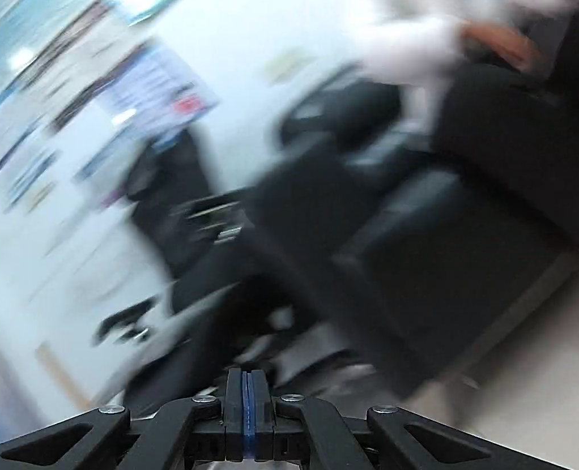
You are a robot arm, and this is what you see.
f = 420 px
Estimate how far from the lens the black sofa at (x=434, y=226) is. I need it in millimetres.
614 mm
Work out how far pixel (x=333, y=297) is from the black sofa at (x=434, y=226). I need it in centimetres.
18.7 cm
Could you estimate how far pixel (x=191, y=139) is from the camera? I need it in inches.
50.5 in
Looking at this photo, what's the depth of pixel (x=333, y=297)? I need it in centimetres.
64.1 cm
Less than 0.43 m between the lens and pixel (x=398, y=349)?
No
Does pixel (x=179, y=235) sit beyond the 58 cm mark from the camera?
Yes
